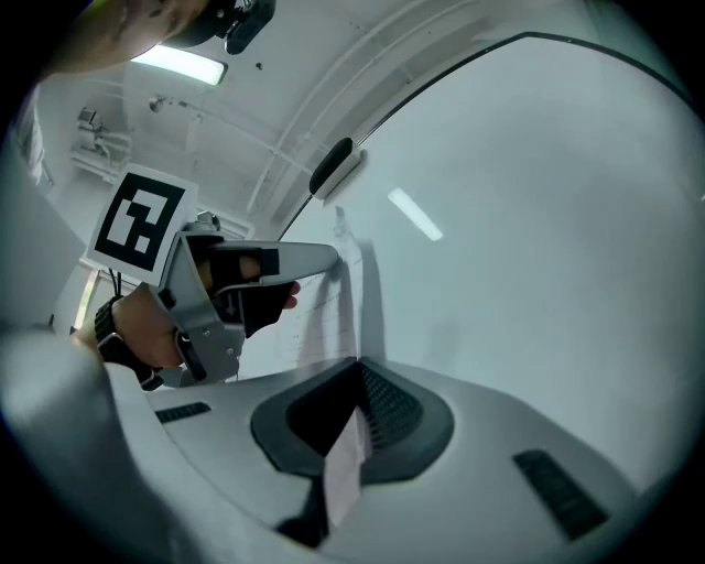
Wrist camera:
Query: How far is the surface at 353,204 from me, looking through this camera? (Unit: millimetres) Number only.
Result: 203
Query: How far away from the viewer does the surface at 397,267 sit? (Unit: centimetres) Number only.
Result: 12.2
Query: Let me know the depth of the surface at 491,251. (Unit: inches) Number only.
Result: 2.9
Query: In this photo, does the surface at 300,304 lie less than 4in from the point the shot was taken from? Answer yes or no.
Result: no
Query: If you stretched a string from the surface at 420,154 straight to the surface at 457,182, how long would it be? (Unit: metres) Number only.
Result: 0.064
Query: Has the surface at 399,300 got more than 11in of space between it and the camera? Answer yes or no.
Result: no
